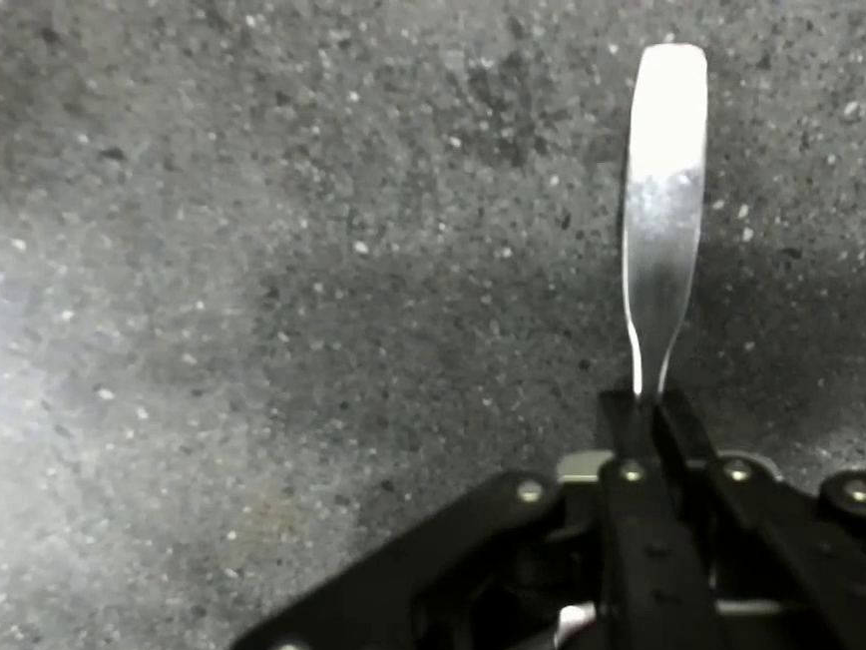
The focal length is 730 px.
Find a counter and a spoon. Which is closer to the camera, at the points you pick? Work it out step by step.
Counter: at (162, 348), depth ≈ 17.5 cm
Spoon: at (664, 200), depth ≈ 15.4 cm
Comparison: 15.4 < 17.5
Answer: spoon
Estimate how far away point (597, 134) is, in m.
0.153
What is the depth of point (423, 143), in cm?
15.6
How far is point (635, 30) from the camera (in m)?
0.146
